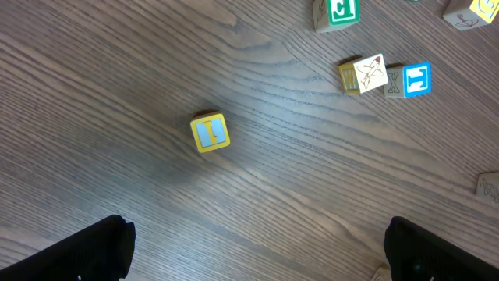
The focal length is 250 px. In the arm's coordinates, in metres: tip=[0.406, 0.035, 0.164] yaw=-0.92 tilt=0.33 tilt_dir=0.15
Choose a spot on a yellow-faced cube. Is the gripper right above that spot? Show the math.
Yellow-faced cube: at (208, 127)
Spot straight below the gripper: (223, 146)
Offset right in the image ≈ -0.014 m
Offset up in the image ≈ 0.023 m
Image right, in the arm's axes = (cos(yaw), sin(yaw)) = (cos(-0.92), sin(-0.92)) = (0.606, -0.796)
Image up, in the arm's axes = (-sin(yaw), cos(yaw)) = (0.796, 0.606)
Move = offset right × image right + offset up × image up = -0.014 × (0.606, -0.796) + 0.023 × (0.796, 0.606) = (0.010, 0.025) m
Target = tip + move = (0.406, 0.035) + (0.010, 0.025) = (0.416, 0.060) m
Length of the move = √(0.010² + 0.025²) = 0.027 m
Lined up (within 0.02 m)? 0.027 ≥ 0.02, so no
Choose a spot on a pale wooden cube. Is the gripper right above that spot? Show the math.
Pale wooden cube: at (337, 12)
Spot straight below the gripper: (223, 146)
Offset right in the image ≈ 0.100 m
Offset up in the image ≈ 0.125 m
Image right, in the arm's axes = (cos(yaw), sin(yaw)) = (cos(-0.92), sin(-0.92)) = (0.606, -0.796)
Image up, in the arm's axes = (-sin(yaw), cos(yaw)) = (0.796, 0.606)
Move = offset right × image right + offset up × image up = 0.100 × (0.606, -0.796) + 0.125 × (0.796, 0.606) = (0.160, -0.004) m
Target = tip + move = (0.406, 0.035) + (0.160, -0.004) = (0.566, 0.031) m
Length of the move = √(0.160² + (-0.004)²) = 0.160 m
Lined up (within 0.02 m)? 0.160 ≥ 0.02, so no
